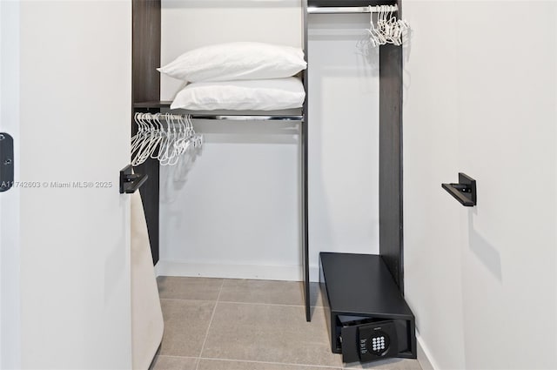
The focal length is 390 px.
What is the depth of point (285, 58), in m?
1.623
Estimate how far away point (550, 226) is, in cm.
83.1
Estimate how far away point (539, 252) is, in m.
0.857
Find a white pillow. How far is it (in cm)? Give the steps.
Position in the image: (236, 63)
Endpoints: (157, 70), (302, 59)
Apparent size = sqrt((302 - 157)^2 + (70 - 59)^2) = 145 px
Physical size ≈ 61.5 cm
Distance from the camera = focal length * physical size / apparent size = 390 * 61.5 / 145 = 165.4 cm
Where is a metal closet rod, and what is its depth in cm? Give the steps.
Position in the image: (236, 117)
Endpoints: (147, 113), (302, 118)
Apparent size = sqrt((302 - 147)^2 + (118 - 113)^2) = 155 px
Physical size ≈ 71.9 cm
Distance from the camera = focal length * physical size / apparent size = 390 * 71.9 / 155 = 180.9 cm
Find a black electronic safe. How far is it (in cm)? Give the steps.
Position in the image: (365, 309)
Endpoints: (334, 253), (391, 357)
Apparent size = sqrt((391 - 334)^2 + (357 - 253)^2) = 119 px
Physical size ≈ 46.8 cm
Distance from the camera = focal length * physical size / apparent size = 390 * 46.8 / 119 = 153.4 cm
